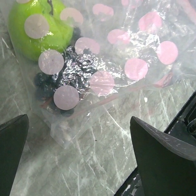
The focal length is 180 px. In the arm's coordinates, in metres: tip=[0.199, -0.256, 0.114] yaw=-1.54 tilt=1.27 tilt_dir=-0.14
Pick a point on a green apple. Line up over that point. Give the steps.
Green apple: pixel (40, 28)
Spot straight below the gripper: (44, 134)
Offset right in the picture ≈ -0.037 m
Offset up in the picture ≈ 0.095 m
Picture right, in the arm's axes = (cos(yaw), sin(yaw)) = (cos(-1.54), sin(-1.54)) = (0.031, -1.000)
Picture up, in the arm's axes = (-sin(yaw), cos(yaw)) = (1.000, 0.031)
Move = offset right × picture right + offset up × picture up = -0.037 × (0.031, -1.000) + 0.095 × (1.000, 0.031) = (0.094, 0.040) m
Goal = tip + move = (0.199, -0.256) + (0.094, 0.040) = (0.293, -0.216) m
Length of the move = √(0.094² + 0.040²) = 0.102 m
Lined up before moving (within 0.02 m)? 0.102 ≥ 0.02, so no
